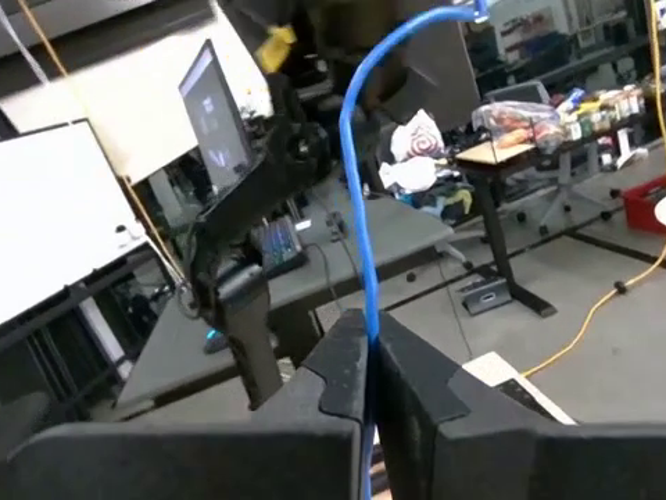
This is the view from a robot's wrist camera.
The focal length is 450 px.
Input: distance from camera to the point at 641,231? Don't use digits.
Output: Two hundred sixty-one centimetres
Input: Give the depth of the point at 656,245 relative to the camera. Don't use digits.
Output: Two hundred forty-three centimetres
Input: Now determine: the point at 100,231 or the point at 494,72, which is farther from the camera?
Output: The point at 494,72
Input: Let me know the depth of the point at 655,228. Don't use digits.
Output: Two hundred fifty-three centimetres
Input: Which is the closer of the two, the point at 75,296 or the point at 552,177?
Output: The point at 75,296
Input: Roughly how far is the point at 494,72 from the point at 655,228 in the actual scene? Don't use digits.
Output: One hundred sixty-five centimetres
